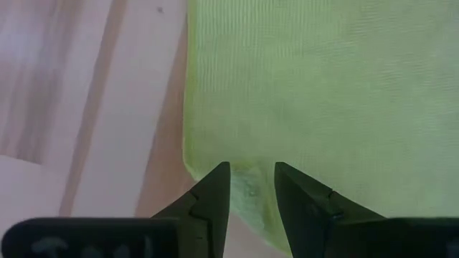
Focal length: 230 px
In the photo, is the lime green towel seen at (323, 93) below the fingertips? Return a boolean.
false
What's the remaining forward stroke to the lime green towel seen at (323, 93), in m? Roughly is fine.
roughly 0.03 meters
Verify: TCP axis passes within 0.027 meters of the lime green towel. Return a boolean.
false
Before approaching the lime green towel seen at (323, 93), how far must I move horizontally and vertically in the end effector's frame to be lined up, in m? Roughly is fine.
right 0.04 meters; up 0.03 meters
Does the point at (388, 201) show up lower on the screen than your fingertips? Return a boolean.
true
